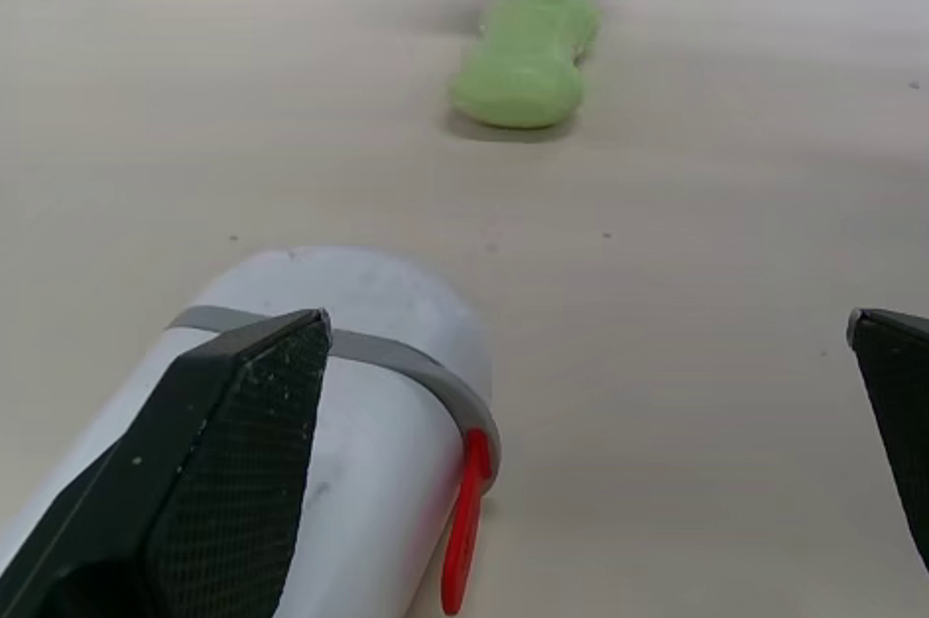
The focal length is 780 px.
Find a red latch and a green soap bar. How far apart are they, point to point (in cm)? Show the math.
Red latch: pixel (477, 469), depth ≈ 14.3 cm
Green soap bar: pixel (516, 81), depth ≈ 27.2 cm
Difference across the image ≈ 10.6 cm
Depth difference = 27.2 − 14.3 = 12.9 cm
Distance = √(difference across the image² + depth difference²) = √(10.6² + 12.9²) = 16.7 cm
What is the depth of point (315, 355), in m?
0.101
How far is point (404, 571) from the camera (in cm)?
12.5
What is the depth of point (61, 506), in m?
0.061
